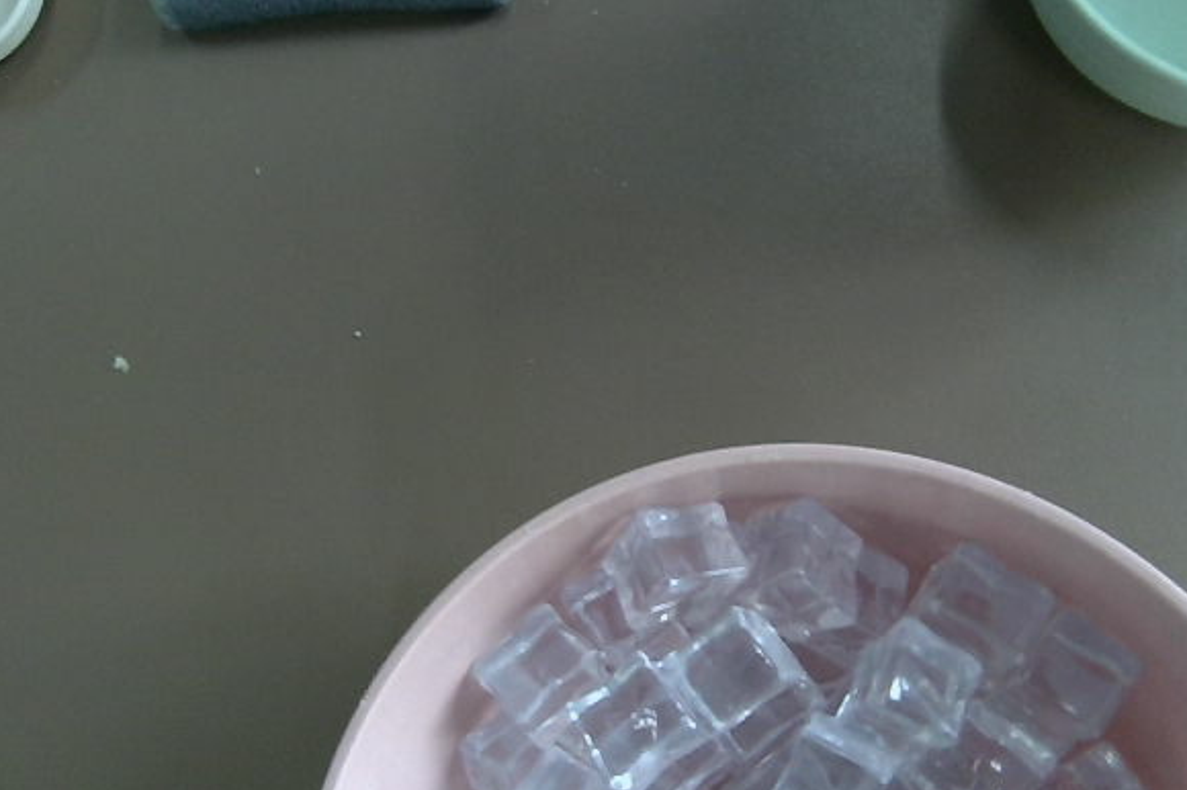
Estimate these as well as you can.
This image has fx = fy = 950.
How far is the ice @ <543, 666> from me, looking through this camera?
22.1cm
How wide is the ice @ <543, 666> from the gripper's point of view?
2.4cm
